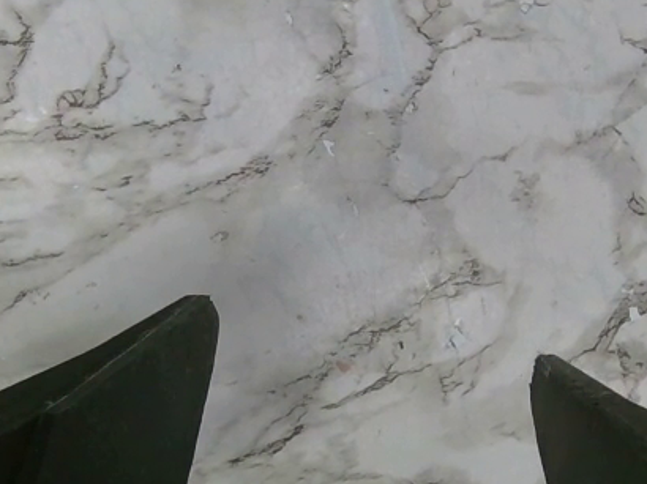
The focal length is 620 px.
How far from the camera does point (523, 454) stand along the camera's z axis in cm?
26.6

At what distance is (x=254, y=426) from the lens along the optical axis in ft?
0.762

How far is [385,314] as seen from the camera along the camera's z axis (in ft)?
0.799

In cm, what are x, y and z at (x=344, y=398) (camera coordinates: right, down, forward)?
(0.9, 6.2, 24.1)

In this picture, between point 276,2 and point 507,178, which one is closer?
point 276,2

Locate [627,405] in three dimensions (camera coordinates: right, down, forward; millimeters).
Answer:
(53, 29, 101)

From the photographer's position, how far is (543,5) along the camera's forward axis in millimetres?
253

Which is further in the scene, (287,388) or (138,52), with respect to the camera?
(287,388)

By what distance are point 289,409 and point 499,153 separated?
0.133 metres

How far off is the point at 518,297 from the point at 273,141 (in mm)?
122

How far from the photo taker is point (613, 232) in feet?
0.887

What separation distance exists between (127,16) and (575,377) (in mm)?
178

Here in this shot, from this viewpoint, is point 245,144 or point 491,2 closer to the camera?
point 245,144

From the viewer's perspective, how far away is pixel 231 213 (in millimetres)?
225

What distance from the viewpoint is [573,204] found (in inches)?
10.37

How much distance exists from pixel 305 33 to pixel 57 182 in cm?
9.8

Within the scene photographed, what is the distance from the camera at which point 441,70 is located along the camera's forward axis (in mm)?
243

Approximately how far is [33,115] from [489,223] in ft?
0.554

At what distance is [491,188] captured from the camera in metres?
0.252

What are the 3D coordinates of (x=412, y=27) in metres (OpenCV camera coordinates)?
(0.034, -0.081, 0.238)

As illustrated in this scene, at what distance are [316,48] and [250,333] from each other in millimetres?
106
